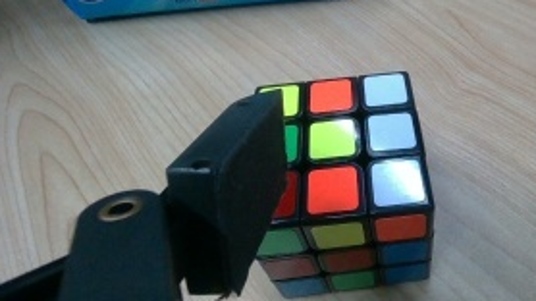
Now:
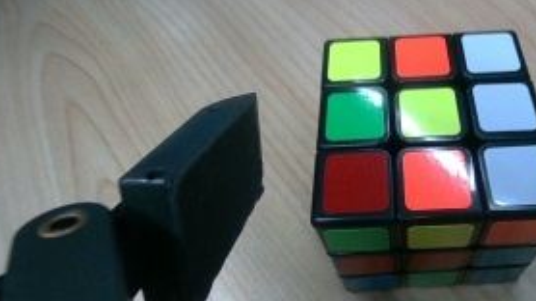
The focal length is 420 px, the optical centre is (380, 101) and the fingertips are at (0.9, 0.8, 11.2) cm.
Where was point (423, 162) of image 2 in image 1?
[325, 177]
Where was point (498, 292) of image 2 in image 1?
[412, 289]
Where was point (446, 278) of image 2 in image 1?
[365, 279]
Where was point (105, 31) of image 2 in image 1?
[77, 88]
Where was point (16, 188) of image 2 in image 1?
out of view
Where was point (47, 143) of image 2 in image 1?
[21, 190]
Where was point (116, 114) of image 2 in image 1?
[86, 161]
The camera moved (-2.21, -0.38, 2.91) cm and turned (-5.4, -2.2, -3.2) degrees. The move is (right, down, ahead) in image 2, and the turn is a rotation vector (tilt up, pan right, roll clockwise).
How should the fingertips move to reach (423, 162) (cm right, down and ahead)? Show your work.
Match in image 1: (325, 177)
Lens distortion: small
Corrected for the turn = (325, 177) rotated by (5.4, 2.2, 3.2) degrees = (339, 134)
Shift in x = 339 - 423 = -84 px
Pixels from centre = 339 - 380 = -41 px
Depth = (focal length · move right - pixels from centre · move ahead) / shift = (420 · (-2.21) - (-41) · 2.91) / (-84) = (-928.2 - (-119.31)) / (-84) = -808.89 / (-84) = 9.6 cm
Right of the camera = (x - centre x) · depth / focal length = (423 - 380) · 9.6 / 420 = 1.0 cm
Down from the camera = (y - centre y) · depth / focal length = (162 - 101) · 9.6 / 420 = 1.4 cm
Offset = (right, down, depth) - fingertips = (1.0, 1.4, 9.6) - (0.9, 0.8, 11.2) = (0.1, 0.6, -1.6) cm
Between the fingers? yes
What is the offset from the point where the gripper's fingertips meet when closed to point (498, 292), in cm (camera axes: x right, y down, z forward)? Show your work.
Match in image 1: (412, 289)
Lens distortion: small
Corrected for the turn = (412, 289) rotated by (5.4, 2.2, 3.2) degrees = (418, 246)
Shift in x = 418 - 498 = -80 px
Pixels from centre = 418 - 380 = 38 px
Depth = (focal length · move right - pixels from centre · move ahead) / shift = (420 · (-2.21) - 38 · 2.91) / (-80) = (-928.2 - 110.58) / (-80) = -1038.78 / (-80) = 13.0 cm
Right of the camera = (x - centre x) · depth / focal length = (498 - 380) · 13.0 / 420 = 3.7 cm
Down from the camera = (y - centre y) · depth / focal length = (292 - 101) · 13.0 / 420 = 5.9 cm
Offset = (right, down, depth) - fingertips = (3.7, 5.9, 13.0) - (0.9, 0.8, 11.2) = (2.8, 5.1, 1.8) cm
Between the fingers? no
